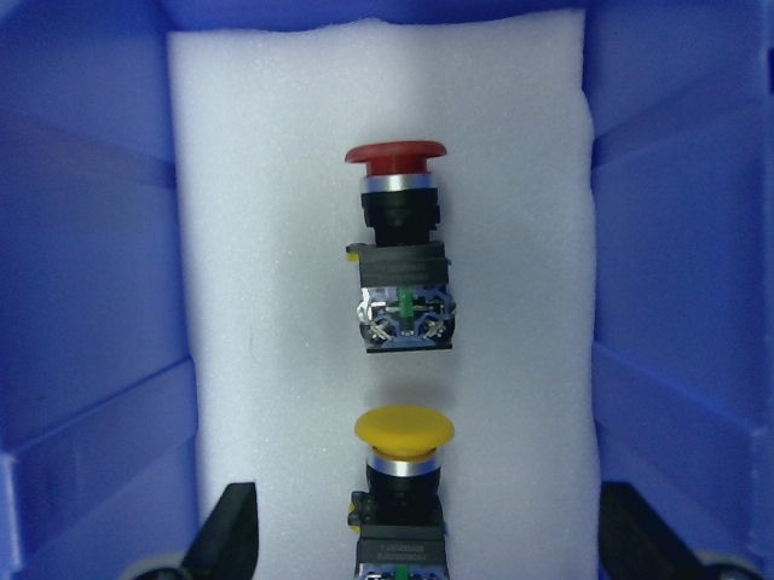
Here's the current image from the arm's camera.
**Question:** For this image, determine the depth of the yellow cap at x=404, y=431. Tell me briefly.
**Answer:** The camera is 21.1cm from the yellow cap at x=404, y=431.

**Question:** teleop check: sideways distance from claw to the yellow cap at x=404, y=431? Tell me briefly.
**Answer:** Maybe 0.7cm left.

